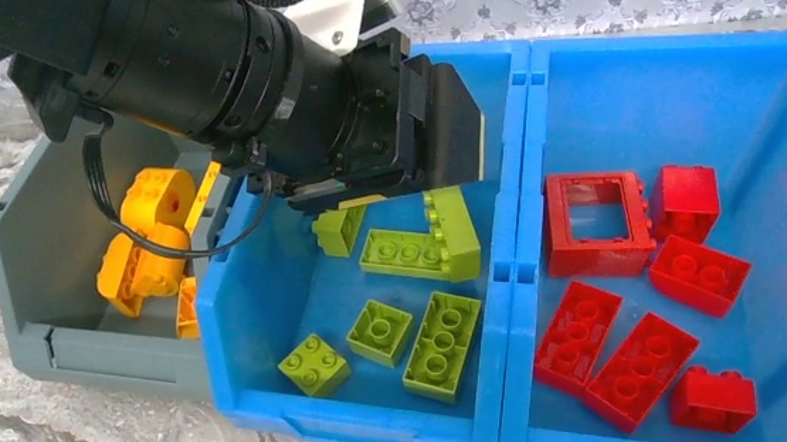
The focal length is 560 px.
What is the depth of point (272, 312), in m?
0.334
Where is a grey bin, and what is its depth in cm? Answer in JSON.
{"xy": [48, 235], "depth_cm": 36.2}
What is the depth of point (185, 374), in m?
0.322
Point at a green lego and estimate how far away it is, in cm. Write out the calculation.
Pixel: (316, 367)
Opposite edges: (296, 348), (335, 387)
Size in the image = √((335 - 296)² + (387 - 348)²) = 55 px
Real size ≈ 3.5 cm
Distance = focal length × real size / size in the image = 560 × 3.5 / 55 = 35.6 cm
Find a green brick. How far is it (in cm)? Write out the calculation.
Pixel: (436, 363)
Opposite edges: (417, 338), (467, 352)
Size in the image = √((467 - 417)² + (352 - 338)²) = 52 px
Real size ≈ 3.1 cm
Distance = focal length × real size / size in the image = 560 × 3.1 / 52 = 33.4 cm
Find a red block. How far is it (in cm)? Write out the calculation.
Pixel: (621, 394)
Opposite edges: (604, 417), (672, 326)
Size in the image = √((672 - 604)² + (417 - 326)²) = 114 px
Real size ≈ 6.7 cm
Distance = focal length × real size / size in the image = 560 × 6.7 / 114 = 32.9 cm
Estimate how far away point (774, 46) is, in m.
0.297
